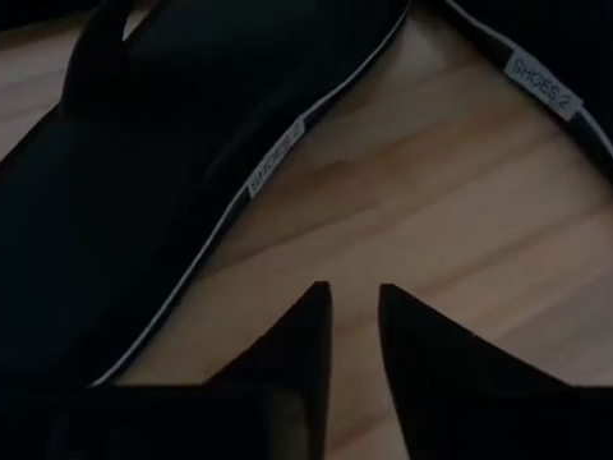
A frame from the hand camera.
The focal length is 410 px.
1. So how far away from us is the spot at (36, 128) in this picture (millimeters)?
160 mm
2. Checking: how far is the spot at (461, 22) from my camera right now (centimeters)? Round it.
21 cm
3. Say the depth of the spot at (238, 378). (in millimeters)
60 mm
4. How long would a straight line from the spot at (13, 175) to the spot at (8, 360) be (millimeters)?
66 mm
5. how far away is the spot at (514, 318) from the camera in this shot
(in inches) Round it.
6 in
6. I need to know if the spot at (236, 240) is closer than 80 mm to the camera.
nope
